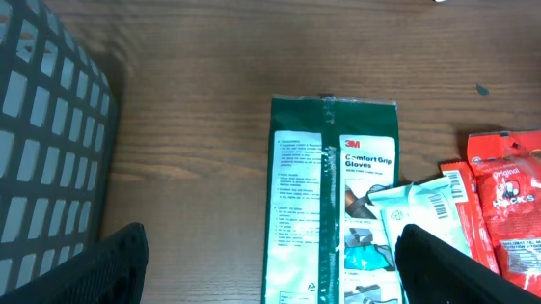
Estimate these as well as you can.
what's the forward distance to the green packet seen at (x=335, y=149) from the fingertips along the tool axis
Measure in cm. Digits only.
21.8
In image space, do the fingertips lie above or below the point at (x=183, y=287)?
Above.
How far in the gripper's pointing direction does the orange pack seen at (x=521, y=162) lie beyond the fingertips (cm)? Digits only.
19.0
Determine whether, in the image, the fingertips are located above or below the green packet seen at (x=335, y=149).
Below.
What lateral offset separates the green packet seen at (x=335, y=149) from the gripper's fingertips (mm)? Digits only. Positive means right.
69
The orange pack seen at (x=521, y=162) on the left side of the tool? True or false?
False.
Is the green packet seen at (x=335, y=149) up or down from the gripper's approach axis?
down
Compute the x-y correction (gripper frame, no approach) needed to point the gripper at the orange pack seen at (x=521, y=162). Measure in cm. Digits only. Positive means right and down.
[24.8, 9.1]
